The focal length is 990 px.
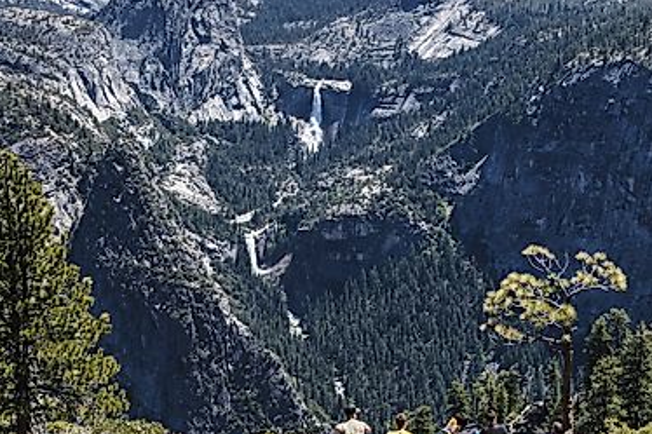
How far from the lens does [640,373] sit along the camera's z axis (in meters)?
75.6

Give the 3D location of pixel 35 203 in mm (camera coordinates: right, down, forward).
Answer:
(-9304, -430, 31303)

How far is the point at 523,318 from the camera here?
29.2 m

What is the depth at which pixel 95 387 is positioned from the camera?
32.6 metres

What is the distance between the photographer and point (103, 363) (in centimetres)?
3284

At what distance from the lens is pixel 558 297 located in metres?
29.7

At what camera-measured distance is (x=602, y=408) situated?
7686cm

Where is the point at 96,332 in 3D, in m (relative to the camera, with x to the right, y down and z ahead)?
(-7.67, 3.86, 32.59)

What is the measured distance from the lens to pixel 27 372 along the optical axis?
31408mm

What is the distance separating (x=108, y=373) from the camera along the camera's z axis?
32.4 meters

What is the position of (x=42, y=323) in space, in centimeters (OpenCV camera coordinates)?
(-908, 342, 3117)

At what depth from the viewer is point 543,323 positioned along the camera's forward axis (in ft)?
92.5
